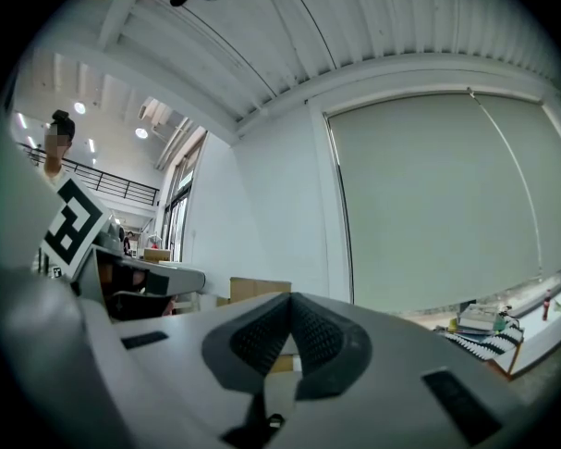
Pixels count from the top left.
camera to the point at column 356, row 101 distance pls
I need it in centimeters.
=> Approximately 99.5 centimeters.
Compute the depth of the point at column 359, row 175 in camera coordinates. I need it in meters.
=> Approximately 0.969 meters.
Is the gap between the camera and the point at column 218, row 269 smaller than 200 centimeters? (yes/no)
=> Yes.
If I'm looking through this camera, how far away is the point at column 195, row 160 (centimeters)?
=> Approximately 376.9 centimeters.
